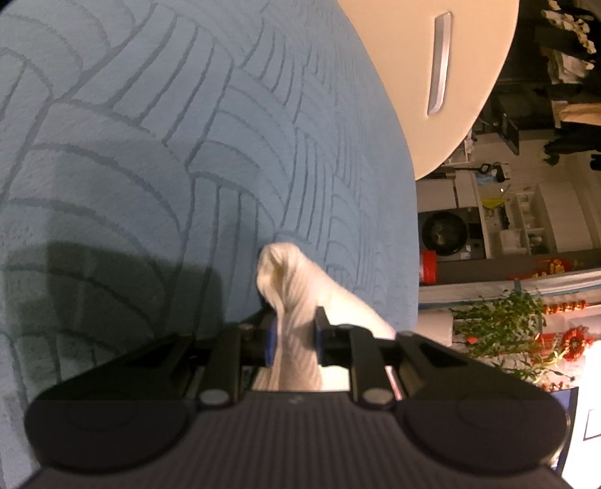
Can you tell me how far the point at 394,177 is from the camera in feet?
1.68

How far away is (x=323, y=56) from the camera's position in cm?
27.1

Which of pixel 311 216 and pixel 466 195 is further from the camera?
pixel 466 195

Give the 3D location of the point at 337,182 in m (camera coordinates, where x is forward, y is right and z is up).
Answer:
(0.256, 0.037, 0.066)

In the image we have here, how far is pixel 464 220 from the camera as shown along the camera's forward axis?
224.5 cm

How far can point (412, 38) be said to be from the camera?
1.821 feet

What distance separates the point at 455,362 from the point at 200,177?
12.6cm

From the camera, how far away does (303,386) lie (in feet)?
0.41

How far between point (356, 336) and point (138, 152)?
0.356 ft

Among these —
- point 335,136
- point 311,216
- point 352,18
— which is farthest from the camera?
point 352,18

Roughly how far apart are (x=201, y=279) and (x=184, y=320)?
20mm

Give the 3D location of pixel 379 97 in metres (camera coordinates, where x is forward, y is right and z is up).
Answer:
(0.499, 0.170, 0.324)

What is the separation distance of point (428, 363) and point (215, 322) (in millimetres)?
91

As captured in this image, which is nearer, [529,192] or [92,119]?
[92,119]

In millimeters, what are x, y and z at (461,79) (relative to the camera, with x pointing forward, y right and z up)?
(617, 501, 530)

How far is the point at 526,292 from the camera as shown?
5.485 ft

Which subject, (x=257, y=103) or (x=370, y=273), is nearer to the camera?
(x=257, y=103)

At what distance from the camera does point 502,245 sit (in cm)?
222.1

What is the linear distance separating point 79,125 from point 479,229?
2751mm

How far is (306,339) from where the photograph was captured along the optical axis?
5.16 inches

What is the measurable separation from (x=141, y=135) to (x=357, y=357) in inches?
4.47

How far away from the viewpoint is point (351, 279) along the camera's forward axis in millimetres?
268

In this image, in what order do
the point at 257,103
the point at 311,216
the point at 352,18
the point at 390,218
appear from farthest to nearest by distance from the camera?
the point at 352,18
the point at 390,218
the point at 311,216
the point at 257,103
